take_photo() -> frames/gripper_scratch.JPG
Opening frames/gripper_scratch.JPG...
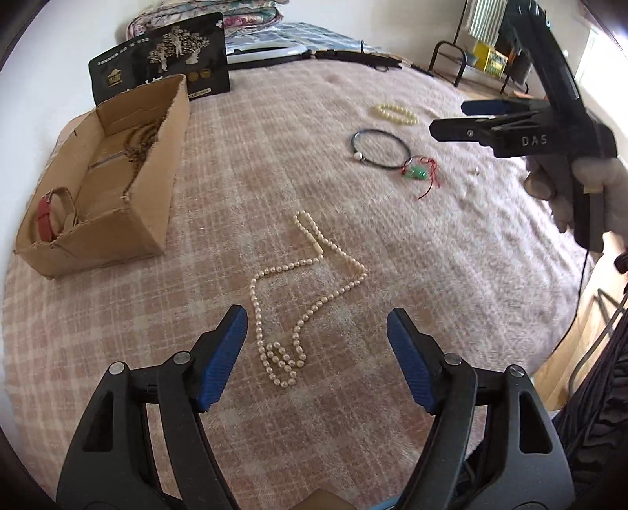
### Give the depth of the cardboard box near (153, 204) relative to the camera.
14.7 cm

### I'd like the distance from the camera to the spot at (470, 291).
16.8 cm

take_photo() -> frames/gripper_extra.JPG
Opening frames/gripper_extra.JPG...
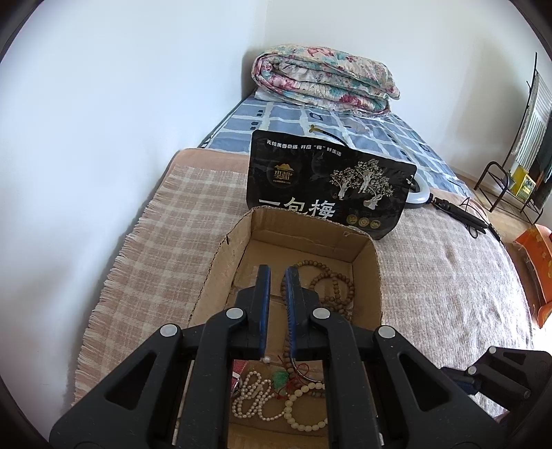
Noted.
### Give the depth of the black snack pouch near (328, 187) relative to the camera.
28.8 cm

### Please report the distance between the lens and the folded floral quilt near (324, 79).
84.0 cm

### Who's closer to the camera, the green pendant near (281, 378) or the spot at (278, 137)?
The green pendant near (281, 378)

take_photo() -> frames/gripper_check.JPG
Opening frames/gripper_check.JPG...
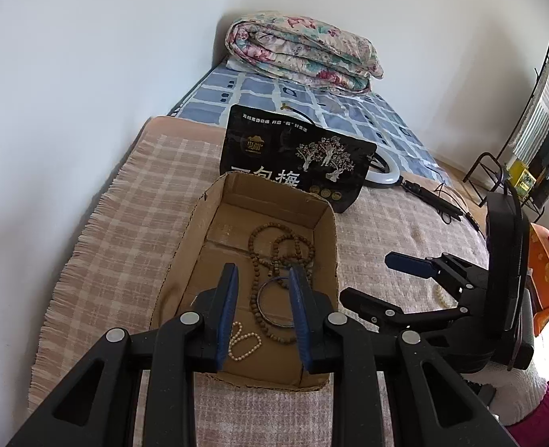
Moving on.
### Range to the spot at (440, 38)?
105.2 cm

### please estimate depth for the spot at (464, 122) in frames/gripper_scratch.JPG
13.8 cm

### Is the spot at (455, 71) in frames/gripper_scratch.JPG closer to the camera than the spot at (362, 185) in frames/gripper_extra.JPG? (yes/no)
No

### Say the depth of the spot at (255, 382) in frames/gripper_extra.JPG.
16.7 cm

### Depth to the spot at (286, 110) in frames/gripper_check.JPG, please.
73.4 cm

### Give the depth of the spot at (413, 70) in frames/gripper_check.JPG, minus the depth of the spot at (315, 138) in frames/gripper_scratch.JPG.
103.7 cm

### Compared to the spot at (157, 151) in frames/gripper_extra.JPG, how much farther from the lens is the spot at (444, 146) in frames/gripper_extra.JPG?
103.7 cm

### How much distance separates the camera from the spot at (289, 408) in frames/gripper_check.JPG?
21.8 cm

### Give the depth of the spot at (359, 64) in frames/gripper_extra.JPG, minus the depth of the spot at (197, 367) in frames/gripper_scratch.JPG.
68.2 cm

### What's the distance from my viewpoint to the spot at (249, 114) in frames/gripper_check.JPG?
33.0 cm

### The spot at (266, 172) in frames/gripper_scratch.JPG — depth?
21.5 cm

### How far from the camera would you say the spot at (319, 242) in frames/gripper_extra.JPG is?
28.5 cm

